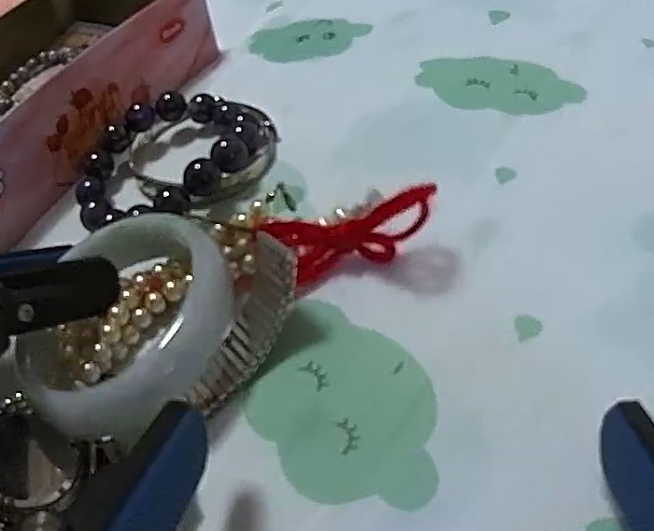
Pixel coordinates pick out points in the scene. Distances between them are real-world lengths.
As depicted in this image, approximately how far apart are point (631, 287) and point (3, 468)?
0.185 metres

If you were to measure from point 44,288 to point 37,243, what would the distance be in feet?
0.265

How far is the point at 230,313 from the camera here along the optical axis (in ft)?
0.497

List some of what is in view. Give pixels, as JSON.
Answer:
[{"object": "bangle", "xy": [192, 329]}, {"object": "metal watch band", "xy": [253, 339]}]

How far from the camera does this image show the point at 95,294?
16.7cm

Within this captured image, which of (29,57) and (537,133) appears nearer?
(537,133)

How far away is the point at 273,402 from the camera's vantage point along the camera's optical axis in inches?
5.77

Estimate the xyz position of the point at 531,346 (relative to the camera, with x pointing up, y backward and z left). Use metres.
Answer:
(-0.021, -0.138, -0.052)

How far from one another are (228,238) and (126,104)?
13.0 centimetres

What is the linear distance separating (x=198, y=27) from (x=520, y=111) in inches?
6.71

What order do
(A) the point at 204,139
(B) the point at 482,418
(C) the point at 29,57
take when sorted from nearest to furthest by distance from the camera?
(B) the point at 482,418 → (A) the point at 204,139 → (C) the point at 29,57

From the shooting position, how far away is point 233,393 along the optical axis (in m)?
0.151

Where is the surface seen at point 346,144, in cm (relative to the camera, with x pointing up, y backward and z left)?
(4.6, -21.4, -0.7)

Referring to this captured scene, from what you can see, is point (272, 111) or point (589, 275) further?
point (272, 111)

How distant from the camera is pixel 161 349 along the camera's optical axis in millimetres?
141

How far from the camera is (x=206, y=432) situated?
0.117 metres

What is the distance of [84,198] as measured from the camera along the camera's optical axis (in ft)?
0.709

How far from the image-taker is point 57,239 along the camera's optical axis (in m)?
0.216
